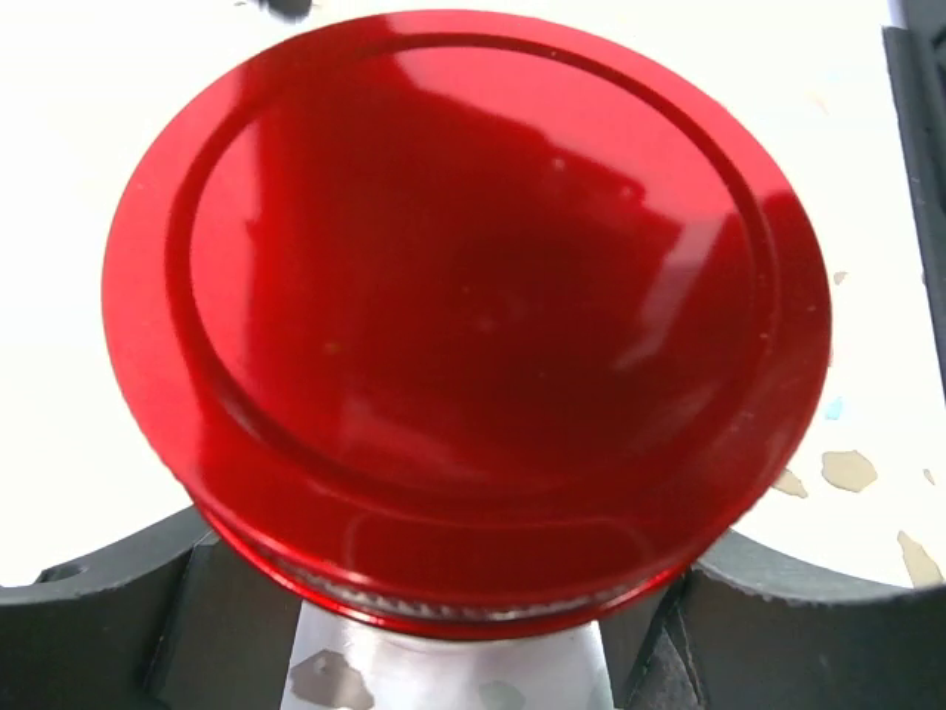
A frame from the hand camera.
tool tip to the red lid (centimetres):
10.2
